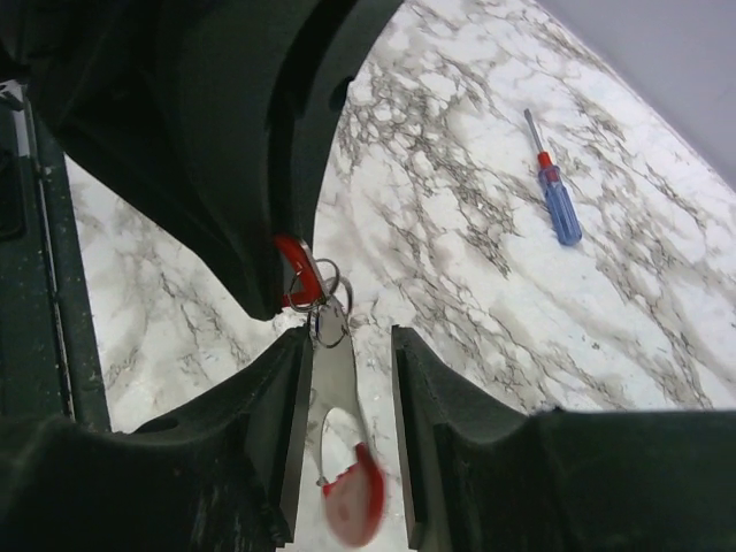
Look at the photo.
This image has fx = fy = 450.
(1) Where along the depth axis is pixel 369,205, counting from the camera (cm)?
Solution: 48.4 cm.
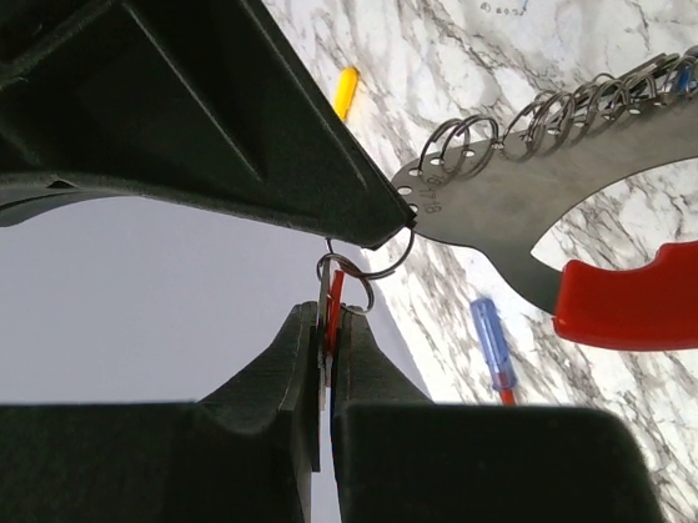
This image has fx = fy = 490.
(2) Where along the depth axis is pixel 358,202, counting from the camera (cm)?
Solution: 12.4 cm.
